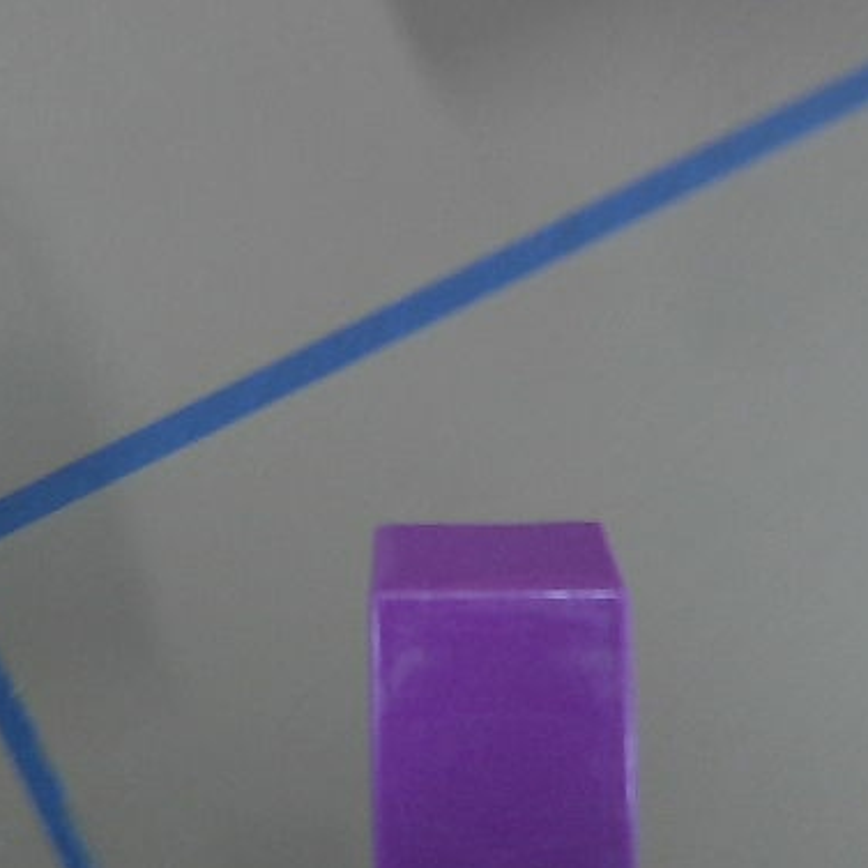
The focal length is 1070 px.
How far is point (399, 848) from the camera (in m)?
0.127
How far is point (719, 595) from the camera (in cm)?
29.4
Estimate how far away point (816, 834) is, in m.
0.299
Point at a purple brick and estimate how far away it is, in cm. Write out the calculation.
Location: (503, 696)
Endpoints: (373, 742), (631, 738)
Span in the image = √((631 - 373)² + (742 - 738)²) = 258 px
Real span ≈ 3.0 cm
Depth = focal length × real span / span in the image = 1070 × 3.0 / 258 = 12.4 cm
